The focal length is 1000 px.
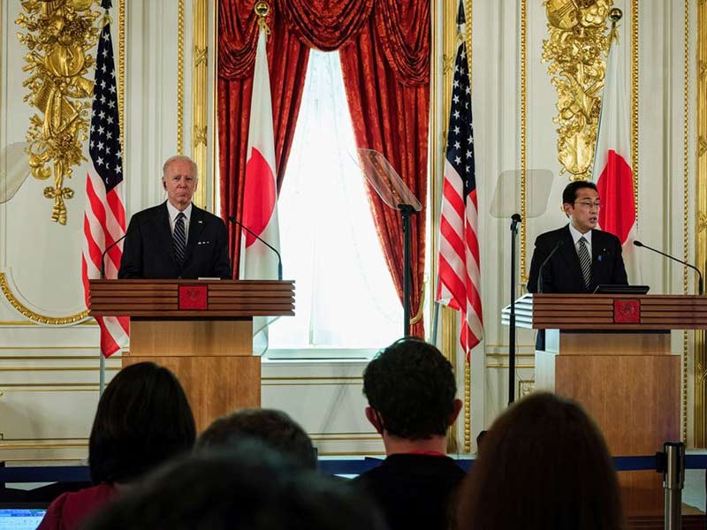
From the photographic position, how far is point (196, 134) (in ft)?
23.4

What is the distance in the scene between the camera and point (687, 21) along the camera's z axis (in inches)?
301

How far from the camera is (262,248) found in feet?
22.0

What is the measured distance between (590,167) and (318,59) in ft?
7.16

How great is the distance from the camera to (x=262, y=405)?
6944mm

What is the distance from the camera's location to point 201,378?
190 inches

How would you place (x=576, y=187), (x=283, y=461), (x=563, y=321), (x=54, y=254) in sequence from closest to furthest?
(x=283, y=461), (x=563, y=321), (x=576, y=187), (x=54, y=254)

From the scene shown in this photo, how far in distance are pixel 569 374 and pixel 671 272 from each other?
284 cm

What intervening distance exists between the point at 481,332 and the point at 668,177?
2.00 m

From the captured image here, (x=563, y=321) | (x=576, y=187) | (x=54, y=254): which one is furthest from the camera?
(x=54, y=254)

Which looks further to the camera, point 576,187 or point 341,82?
point 341,82

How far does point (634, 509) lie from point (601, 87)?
3.64 metres

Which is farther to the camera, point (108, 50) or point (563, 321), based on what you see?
point (108, 50)

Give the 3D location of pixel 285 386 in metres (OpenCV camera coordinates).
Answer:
(-0.49, 0.87, 7.24)

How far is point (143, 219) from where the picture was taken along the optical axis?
5.45 meters

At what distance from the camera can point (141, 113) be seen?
7110 millimetres

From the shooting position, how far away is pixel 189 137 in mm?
7148

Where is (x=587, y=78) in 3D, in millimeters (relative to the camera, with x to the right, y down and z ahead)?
(1752, -1401, 7504)

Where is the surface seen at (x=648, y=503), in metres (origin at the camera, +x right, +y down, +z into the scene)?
(1.46, 1.18, 4.95)

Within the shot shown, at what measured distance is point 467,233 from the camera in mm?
6953

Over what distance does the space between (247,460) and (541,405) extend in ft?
2.80

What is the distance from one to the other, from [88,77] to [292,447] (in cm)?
607

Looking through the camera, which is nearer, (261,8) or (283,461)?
(283,461)
